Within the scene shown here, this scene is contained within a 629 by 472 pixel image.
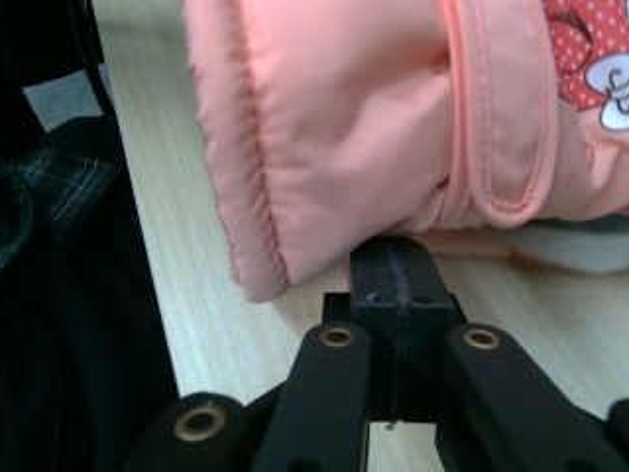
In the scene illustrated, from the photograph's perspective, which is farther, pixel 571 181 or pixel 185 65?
pixel 185 65

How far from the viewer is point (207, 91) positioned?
0.08 meters

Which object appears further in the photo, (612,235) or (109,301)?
(109,301)

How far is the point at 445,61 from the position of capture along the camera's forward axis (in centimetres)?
8.0

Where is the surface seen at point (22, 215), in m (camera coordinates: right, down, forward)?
(-0.182, -0.013, 0.277)

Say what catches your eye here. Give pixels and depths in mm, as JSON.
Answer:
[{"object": "glove", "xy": [339, 109], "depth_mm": 80}]

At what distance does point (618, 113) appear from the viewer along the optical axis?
0.11m

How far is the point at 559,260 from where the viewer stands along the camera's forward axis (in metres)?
0.14

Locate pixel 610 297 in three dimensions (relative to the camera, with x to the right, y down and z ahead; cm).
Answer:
(10.2, 2.1, 14.0)

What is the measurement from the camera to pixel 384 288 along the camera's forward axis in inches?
3.16

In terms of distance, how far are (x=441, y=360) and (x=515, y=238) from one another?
0.302 ft

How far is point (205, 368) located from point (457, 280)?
10.0cm

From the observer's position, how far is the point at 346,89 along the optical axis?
7.8 centimetres

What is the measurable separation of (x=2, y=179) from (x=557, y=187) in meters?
0.30

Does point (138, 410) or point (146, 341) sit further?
point (146, 341)

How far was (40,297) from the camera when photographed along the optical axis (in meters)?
0.28

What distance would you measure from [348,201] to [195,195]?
13.6cm

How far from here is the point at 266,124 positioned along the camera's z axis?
8.0 centimetres
